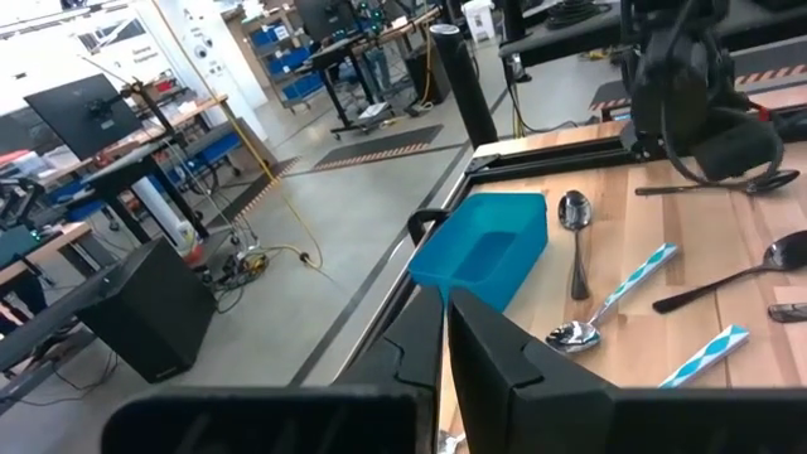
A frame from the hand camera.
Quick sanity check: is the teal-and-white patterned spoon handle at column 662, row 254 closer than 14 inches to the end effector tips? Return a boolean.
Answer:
False
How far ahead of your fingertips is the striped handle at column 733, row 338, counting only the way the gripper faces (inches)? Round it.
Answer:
8 inches in the pointing direction.
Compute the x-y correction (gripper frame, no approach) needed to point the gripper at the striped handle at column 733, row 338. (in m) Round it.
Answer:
It's 0.27 meters right and 0.15 meters down in the gripper's frame.
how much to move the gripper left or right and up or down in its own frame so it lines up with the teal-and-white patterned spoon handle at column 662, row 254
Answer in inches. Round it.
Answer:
Shift 11 inches right and 5 inches down.
